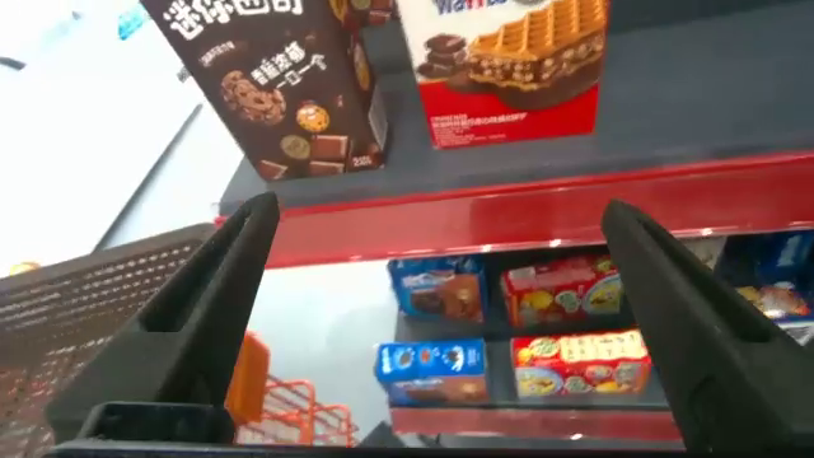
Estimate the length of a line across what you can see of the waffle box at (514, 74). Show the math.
Physical span ~ 8.5 cm
Edge pixels: (415, 74), (599, 74)
Span in pixels = 599 - 415 = 184 px
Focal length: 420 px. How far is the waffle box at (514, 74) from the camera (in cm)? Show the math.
Distance from the camera = focal length * physical span / span in pixels = 420 * 8.5 / 184 = 19.4 cm
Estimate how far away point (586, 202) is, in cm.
20.6
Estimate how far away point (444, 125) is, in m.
0.21
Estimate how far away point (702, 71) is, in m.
0.23
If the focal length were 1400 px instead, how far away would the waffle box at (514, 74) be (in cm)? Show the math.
Distance from the camera = focal length * physical span / span in pixels = 1400 * 8.5 / 184 = 64.7 cm
